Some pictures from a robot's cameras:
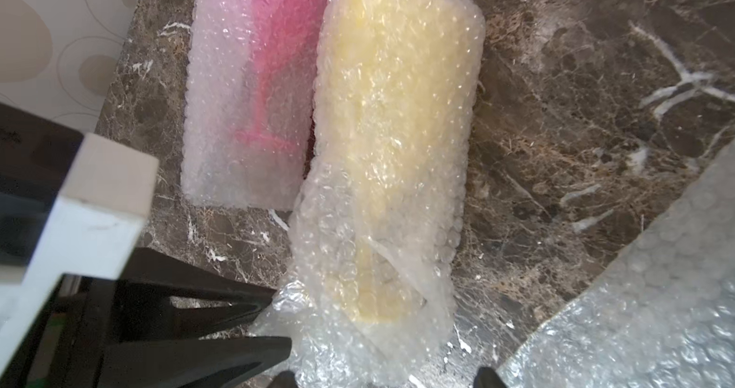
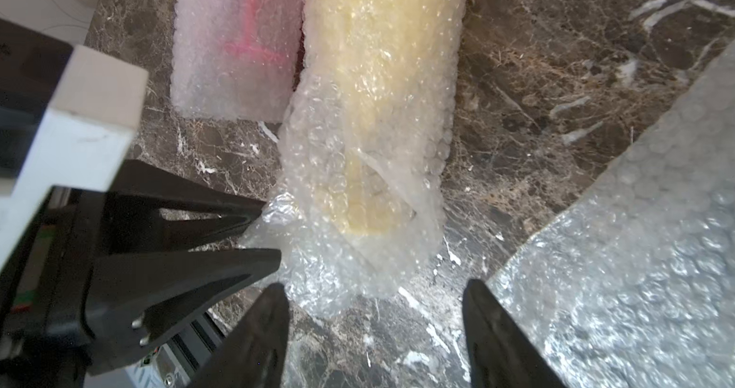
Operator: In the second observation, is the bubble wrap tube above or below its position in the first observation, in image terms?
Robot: Above
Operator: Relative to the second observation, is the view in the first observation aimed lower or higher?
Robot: Higher
